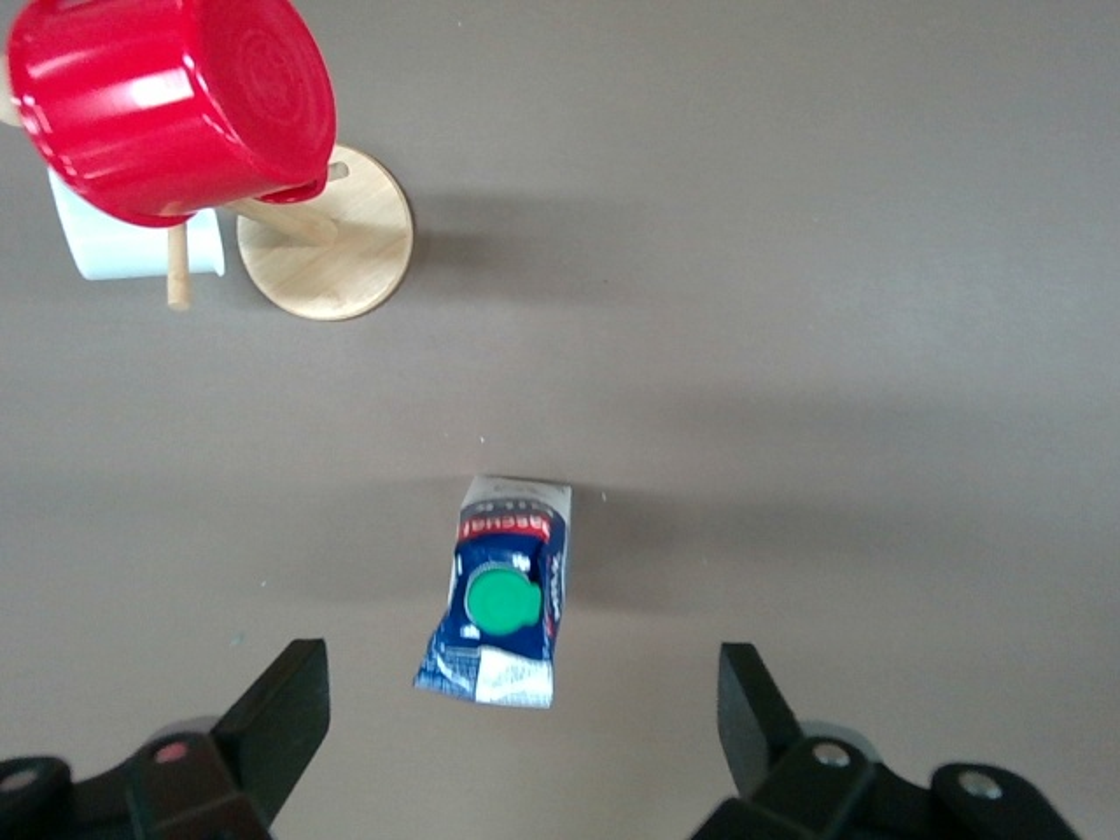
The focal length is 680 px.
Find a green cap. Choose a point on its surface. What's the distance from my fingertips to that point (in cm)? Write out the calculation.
Where the fingertips would meet: at (522, 683), depth ≈ 16.4 cm
Green cap: at (503, 602), depth ≈ 33.1 cm
Forward = object depth − fingertip depth = 33.1 − 16.4 = 16.7 cm
Right of the fingertips ≈ -2.0 cm
Down from the fingertips ≈ 2.3 cm
Distance = √(forward² + right² + down²) = √(16.7² + (-2.0)² + 2.3²) = 17.0 cm
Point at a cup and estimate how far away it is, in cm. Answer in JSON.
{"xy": [111, 249], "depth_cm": 34.0}
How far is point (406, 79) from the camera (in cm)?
48.3
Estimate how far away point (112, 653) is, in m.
0.536
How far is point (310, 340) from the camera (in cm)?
50.6
